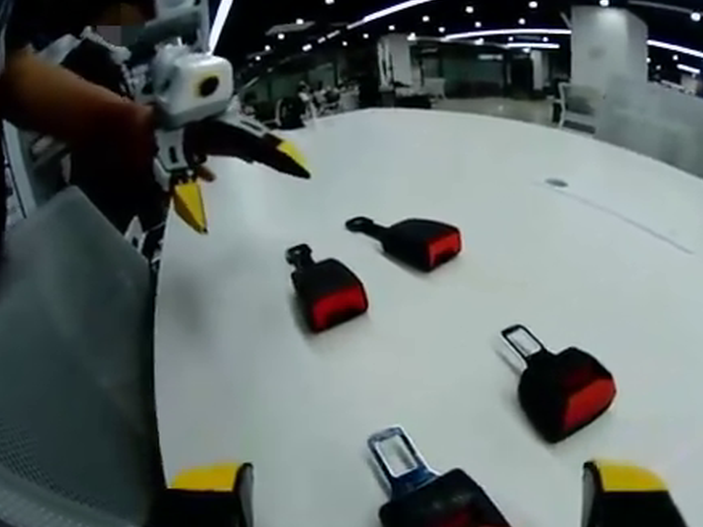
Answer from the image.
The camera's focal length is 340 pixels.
1. How far does pixel x=533, y=379 lie from the point of view of this shot?
A) 7.2 cm
B) 15.9 cm
B) 15.9 cm
2. depth check: pixel x=208, y=458 vs pixel x=435, y=298, which is farther
A) pixel x=435, y=298
B) pixel x=208, y=458
A) pixel x=435, y=298
3. Checking: how far is pixel x=280, y=506 from my camera right now?
A) 14.5 cm
B) 3.1 cm
C) 8.7 cm
D) 5.2 cm
A) 14.5 cm
4. From this vantage point, how far off is pixel x=124, y=317?
A) 4.6 cm
B) 8.7 cm
C) 16.6 cm
D) 31.4 cm
D) 31.4 cm
